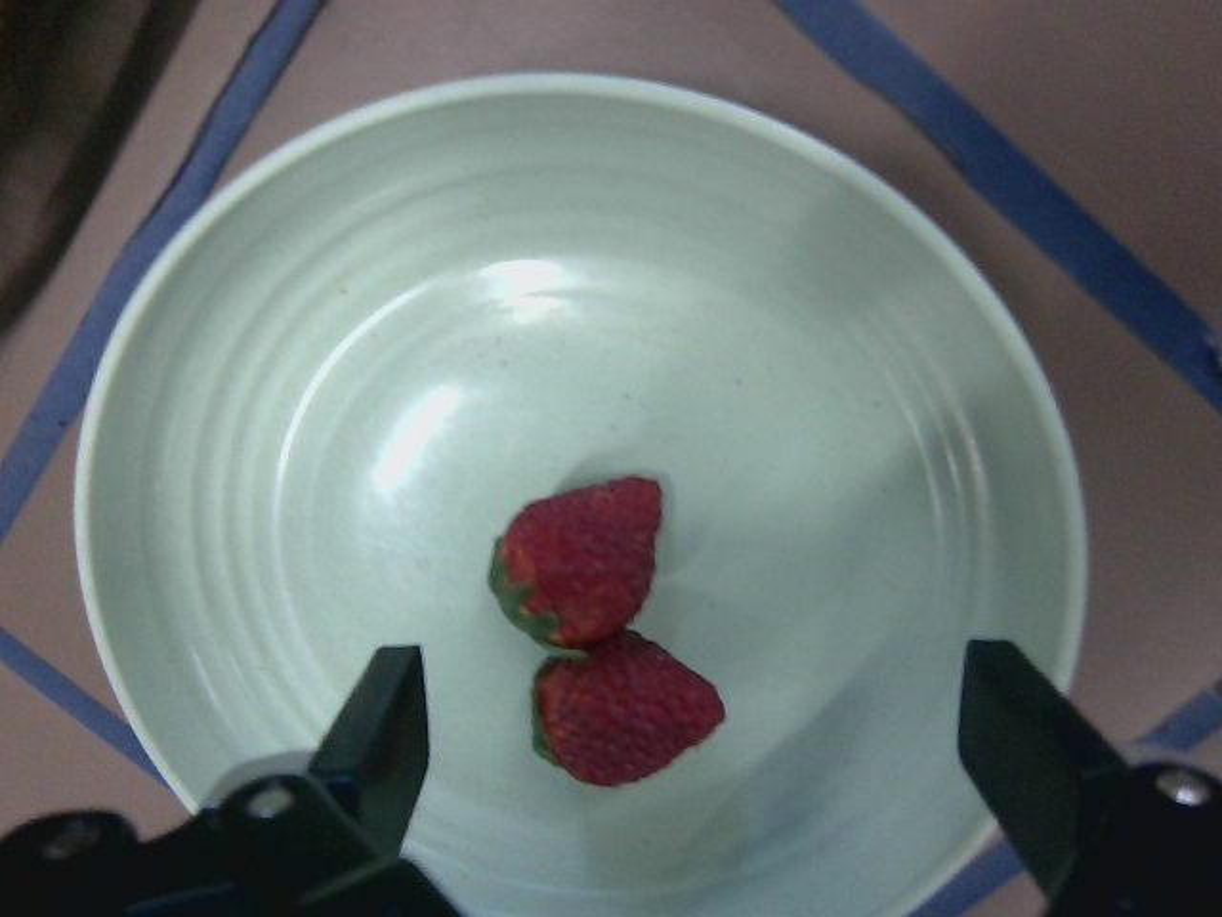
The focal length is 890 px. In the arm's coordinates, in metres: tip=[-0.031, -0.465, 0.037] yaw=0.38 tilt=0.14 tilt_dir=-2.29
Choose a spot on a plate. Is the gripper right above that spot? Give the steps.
Plate: at (489, 295)
Spot straight below the gripper: (701, 600)
Error right in the image ≈ -0.041 m
Error up in the image ≈ 0.064 m
Image right, in the arm's axes = (cos(yaw), sin(yaw)) = (cos(0.38), sin(0.38)) = (0.929, 0.371)
Image up, in the arm's axes = (-sin(yaw), cos(yaw)) = (-0.371, 0.929)
Move = error right · image right + error up · image up = -0.041 · (0.929, 0.371) + 0.064 · (-0.371, 0.929) = (-0.062, 0.044) m
New position = tip + move = (-0.031, -0.465) + (-0.062, 0.044) = (-0.093, -0.421) m
Length of the move = √((-0.062)² + 0.044²) = 0.076 m
Lined up (within 0.02 m)? 0.076 ≥ 0.02, so no
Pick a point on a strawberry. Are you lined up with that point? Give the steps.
Strawberry: at (621, 707)
Spot straight below the gripper: (701, 600)
Error right in the image ≈ -0.014 m
Error up in the image ≈ -0.014 m
Image right, in the arm's axes = (cos(yaw), sin(yaw)) = (cos(0.38), sin(0.38)) = (0.929, 0.371)
Image up, in the arm's axes = (-sin(yaw), cos(yaw)) = (-0.371, 0.929)
Move = error right · image right + error up · image up = -0.014 · (0.929, 0.371) + (-0.014) · (-0.371, 0.929) = (-0.008, -0.018) m
New position = tip + move = (-0.031, -0.465) + (-0.008, -0.018) = (-0.039, -0.483) m
Length of the move = √((-0.008)² + (-0.018)²) = 0.01970 m
Lined up (within 0.02 m)? 0.01970 < 0.02, so yes
